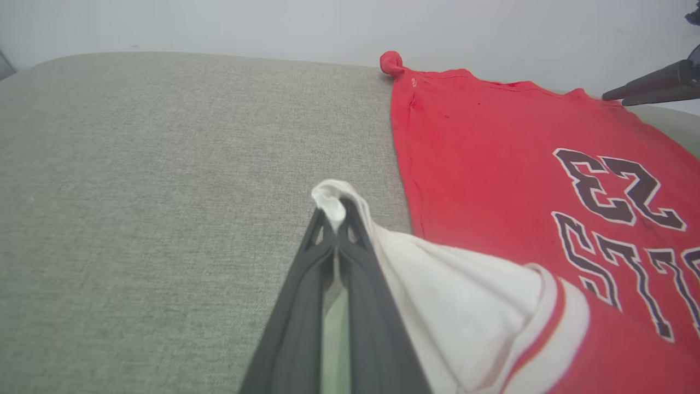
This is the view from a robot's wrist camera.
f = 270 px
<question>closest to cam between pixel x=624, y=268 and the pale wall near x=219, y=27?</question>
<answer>Pixel x=624, y=268</answer>
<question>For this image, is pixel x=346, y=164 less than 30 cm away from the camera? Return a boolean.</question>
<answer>True</answer>
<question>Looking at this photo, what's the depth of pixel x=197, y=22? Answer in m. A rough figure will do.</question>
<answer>0.46 m</answer>
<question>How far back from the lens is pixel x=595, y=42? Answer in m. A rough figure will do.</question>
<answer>0.50 m</answer>
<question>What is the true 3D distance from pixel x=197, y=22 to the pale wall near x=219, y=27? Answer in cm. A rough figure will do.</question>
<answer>4 cm</answer>
